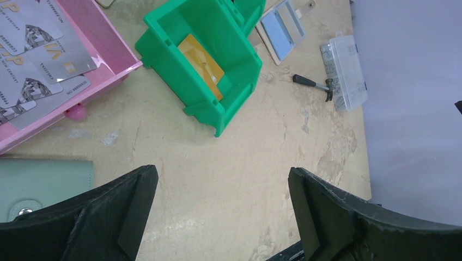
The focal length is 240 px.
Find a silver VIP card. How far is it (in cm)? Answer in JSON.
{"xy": [29, 30], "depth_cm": 24.5}
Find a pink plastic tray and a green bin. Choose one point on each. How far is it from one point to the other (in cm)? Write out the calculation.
Pink plastic tray: at (108, 48), depth ≈ 26.5 cm
Green bin: at (202, 18), depth ≈ 35.1 cm
Difference in the image plane ≈ 12.2 cm
Depth difference = 35.1 − 26.5 = 8.6 cm
Straight-line distance = √(difference in the image plane² + depth difference²) = √(12.2² + 8.6²) = 14.9 cm
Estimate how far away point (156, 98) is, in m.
0.33
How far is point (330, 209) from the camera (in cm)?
8.6
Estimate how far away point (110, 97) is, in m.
0.29
